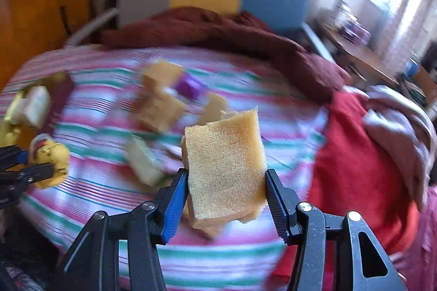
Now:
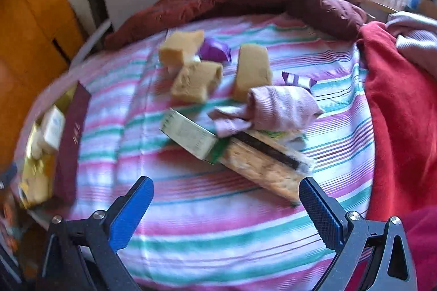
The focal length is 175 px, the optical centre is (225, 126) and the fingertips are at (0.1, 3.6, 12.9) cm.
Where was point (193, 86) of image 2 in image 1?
[157, 118]
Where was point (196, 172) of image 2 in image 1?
[144, 192]
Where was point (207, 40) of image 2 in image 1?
[183, 75]
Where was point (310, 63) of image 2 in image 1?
[270, 120]
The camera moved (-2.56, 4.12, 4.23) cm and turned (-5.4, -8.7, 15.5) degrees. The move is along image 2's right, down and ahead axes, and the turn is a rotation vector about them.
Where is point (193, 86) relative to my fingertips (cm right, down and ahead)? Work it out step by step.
Same point in image 1: (157, 118)
Lens distortion: too large to triangulate
Depth by eye ≈ 23.4 cm
Right of the camera ≈ -4.5 cm
Down from the camera ≈ -5.6 cm
From the fingertips = (right, down, depth) - fingertips = (-4.5, -5.6, 23.4) - (0.1, 3.6, 12.9) = (-4.6, -9.2, 10.5) cm
Between the fingers? no
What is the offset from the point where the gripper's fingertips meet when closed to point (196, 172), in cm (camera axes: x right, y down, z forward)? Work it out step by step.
Same point in image 1: (144, 192)
Lens distortion: too large to triangulate
Depth by eye ≈ 19.8 cm
Right of the camera ≈ -3.4 cm
Down from the camera ≈ 5.4 cm
From the fingertips = (right, down, depth) - fingertips = (-3.4, 5.4, 19.8) - (0.1, 3.6, 12.9) = (-3.5, 1.8, 6.9) cm
Between the fingers? no
